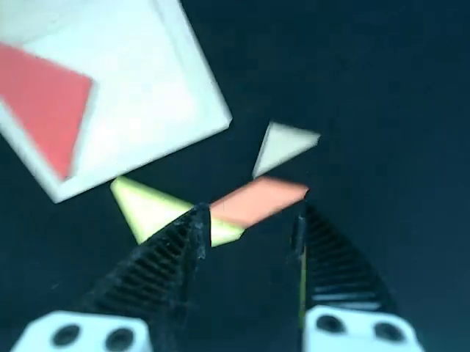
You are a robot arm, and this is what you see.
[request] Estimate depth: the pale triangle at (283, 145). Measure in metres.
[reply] Estimated at 0.235 m.
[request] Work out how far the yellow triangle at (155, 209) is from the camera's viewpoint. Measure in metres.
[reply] The yellow triangle at (155, 209) sits about 0.232 m away.
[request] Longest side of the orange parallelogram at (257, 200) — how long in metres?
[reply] Best guess, 0.061 m.
